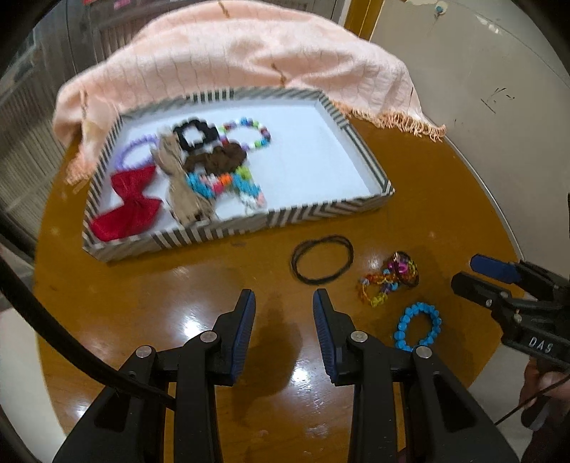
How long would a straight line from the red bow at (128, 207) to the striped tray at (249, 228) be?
12.8 centimetres

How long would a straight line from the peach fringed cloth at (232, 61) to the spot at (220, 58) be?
2.1 centimetres

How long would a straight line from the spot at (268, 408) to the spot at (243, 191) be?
20.3 centimetres

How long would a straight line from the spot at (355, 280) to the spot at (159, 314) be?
18.8 centimetres

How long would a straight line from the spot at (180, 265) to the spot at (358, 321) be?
17.4 centimetres

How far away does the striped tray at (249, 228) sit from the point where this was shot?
20.0 centimetres

